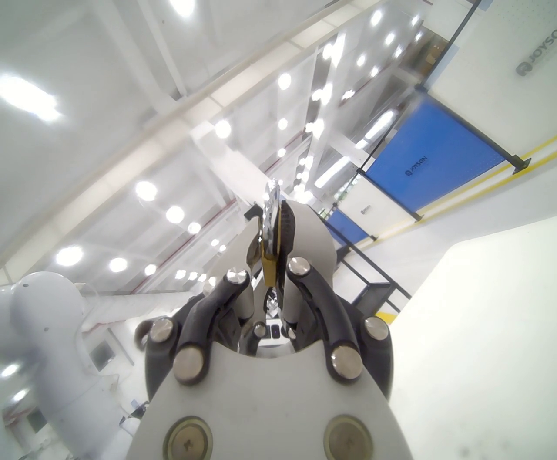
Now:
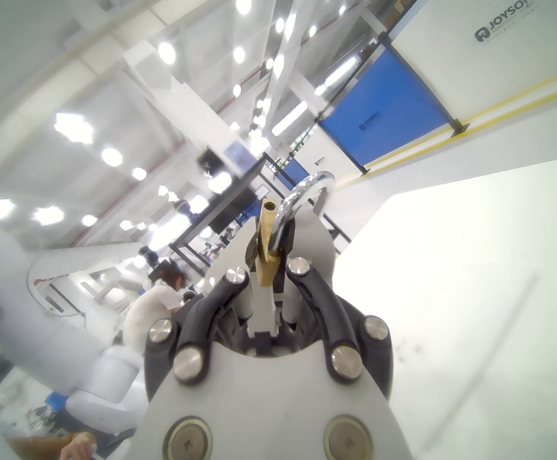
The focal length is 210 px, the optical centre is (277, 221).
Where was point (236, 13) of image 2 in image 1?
[279, 90]
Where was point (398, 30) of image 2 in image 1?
[433, 79]
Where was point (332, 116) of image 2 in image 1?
[374, 166]
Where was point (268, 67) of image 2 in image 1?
[308, 130]
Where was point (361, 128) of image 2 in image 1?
[408, 174]
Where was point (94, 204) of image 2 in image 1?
[156, 255]
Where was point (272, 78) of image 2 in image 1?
[313, 139]
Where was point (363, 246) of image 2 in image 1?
[425, 306]
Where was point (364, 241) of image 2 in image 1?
[425, 298]
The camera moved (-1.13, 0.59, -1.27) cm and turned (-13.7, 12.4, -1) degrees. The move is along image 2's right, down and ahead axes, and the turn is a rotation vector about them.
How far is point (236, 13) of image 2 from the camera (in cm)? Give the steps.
Match in image 1: (279, 90)
Lens distortion: too large to triangulate
Estimated depth ≈ 262.7 cm
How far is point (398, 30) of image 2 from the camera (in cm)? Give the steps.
Match in image 1: (433, 79)
Lens distortion: too large to triangulate
Estimated depth ≈ 165.3 cm
